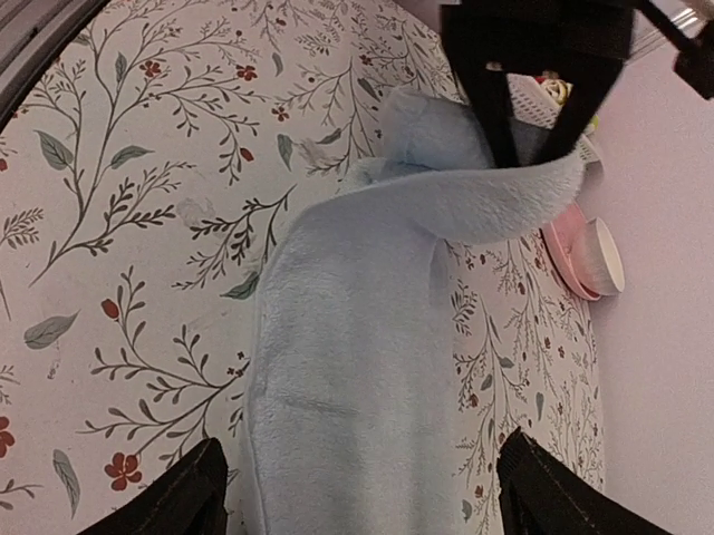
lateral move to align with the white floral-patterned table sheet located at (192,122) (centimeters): 11 left
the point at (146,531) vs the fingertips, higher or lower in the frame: lower
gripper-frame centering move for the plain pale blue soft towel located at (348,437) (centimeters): 1 left, then 10 down
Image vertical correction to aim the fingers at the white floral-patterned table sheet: up
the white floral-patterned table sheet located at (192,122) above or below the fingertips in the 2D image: above
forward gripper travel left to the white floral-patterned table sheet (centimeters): 18
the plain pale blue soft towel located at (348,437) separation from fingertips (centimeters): 13
